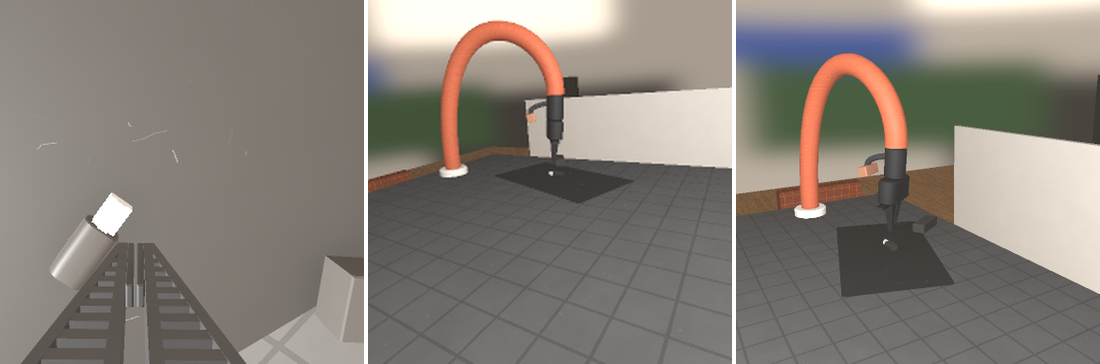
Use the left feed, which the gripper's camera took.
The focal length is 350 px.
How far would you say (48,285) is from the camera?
166mm

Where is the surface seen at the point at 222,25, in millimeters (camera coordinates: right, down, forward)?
(17, -67, 154)

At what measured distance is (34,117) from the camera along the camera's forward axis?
0.494ft

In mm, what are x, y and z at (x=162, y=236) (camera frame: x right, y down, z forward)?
(-10, 26, 169)

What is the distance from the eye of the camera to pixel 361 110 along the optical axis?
169 mm

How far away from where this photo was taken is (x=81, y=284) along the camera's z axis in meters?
0.156

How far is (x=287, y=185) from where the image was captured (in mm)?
172

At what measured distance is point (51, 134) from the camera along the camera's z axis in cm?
15.3

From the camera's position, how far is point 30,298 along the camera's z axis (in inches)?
6.56

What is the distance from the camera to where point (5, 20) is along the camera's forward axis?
0.142m

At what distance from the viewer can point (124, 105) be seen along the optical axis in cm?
15.5
